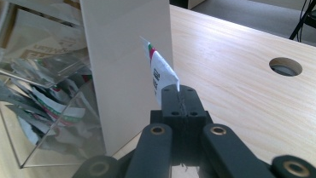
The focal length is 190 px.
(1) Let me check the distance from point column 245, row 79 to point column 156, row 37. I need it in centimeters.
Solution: Approx. 18.7 centimeters
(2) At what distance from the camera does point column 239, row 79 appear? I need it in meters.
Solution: Approx. 0.303 meters
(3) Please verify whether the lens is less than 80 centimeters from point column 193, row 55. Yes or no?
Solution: Yes
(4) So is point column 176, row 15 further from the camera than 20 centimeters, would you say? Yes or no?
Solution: Yes
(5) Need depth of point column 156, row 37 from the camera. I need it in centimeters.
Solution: Approx. 18.9 centimeters
